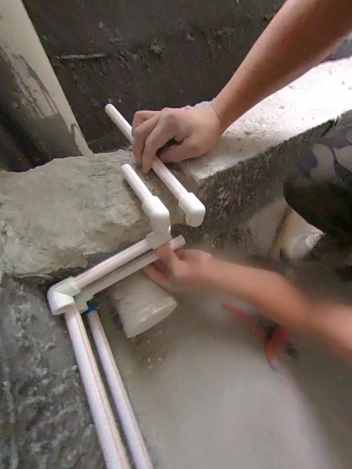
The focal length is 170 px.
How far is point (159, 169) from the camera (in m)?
0.30
